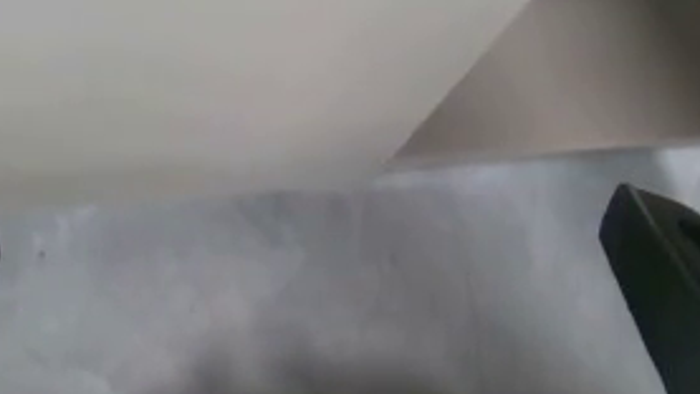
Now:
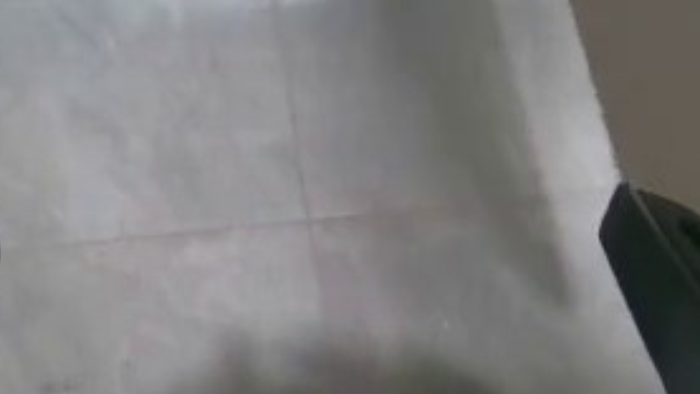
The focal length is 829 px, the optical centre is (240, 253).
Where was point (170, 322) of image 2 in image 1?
out of view
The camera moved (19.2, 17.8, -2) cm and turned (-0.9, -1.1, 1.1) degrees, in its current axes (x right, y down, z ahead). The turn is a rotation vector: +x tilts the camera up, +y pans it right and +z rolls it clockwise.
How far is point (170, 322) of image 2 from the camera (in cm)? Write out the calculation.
Match in image 1: out of view, so can't triangulate
Estimated depth ~ 76.0 cm
